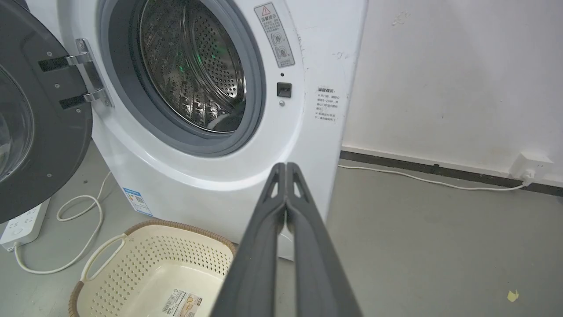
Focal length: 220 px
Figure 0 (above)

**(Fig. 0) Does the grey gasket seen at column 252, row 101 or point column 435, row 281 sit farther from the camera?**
point column 435, row 281

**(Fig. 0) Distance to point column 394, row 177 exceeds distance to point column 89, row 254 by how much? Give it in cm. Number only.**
24.6

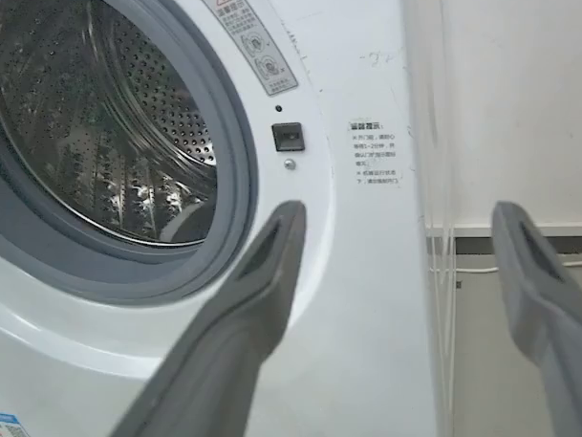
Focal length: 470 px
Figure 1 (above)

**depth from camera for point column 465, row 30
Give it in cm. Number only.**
73.8

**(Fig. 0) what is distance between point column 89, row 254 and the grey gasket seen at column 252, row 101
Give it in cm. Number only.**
70.3

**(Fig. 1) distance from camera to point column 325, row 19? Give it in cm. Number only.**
28.3

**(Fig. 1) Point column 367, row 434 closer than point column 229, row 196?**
No

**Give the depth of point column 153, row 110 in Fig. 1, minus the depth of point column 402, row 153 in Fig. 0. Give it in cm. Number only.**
-19.3

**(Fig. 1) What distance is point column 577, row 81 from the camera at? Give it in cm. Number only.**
70.6

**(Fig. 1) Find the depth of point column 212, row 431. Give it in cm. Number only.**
6.9

